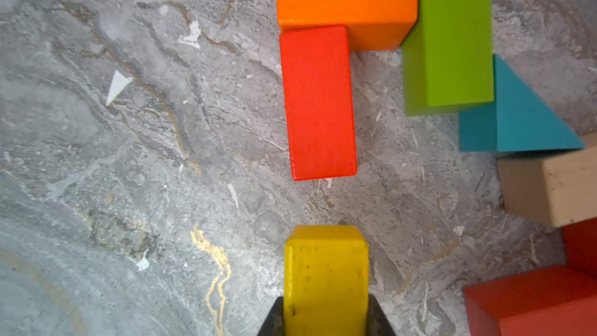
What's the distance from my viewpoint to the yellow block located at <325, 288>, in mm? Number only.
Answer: 75
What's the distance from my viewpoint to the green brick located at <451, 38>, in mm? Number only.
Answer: 101
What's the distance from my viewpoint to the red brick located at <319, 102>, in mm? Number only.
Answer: 104
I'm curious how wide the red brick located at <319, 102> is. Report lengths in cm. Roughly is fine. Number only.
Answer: 3
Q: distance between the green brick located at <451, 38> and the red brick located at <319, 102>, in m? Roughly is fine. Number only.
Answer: 0.06
